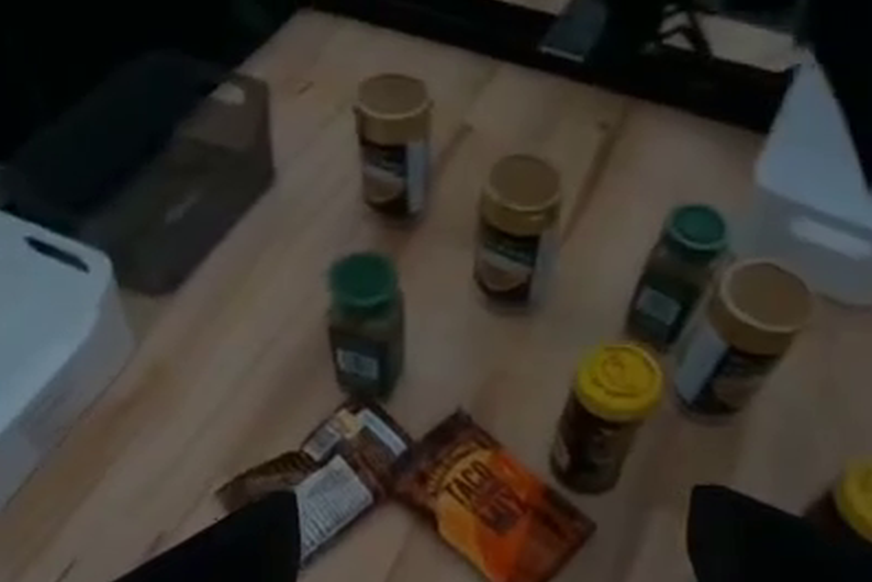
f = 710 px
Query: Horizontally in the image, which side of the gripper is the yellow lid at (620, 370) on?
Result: Right
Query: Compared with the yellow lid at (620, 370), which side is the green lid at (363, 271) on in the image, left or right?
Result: Left
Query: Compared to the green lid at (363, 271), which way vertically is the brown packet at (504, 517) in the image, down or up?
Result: Down
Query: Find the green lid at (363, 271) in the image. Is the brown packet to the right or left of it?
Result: Right
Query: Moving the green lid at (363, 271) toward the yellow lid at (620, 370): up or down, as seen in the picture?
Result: Down
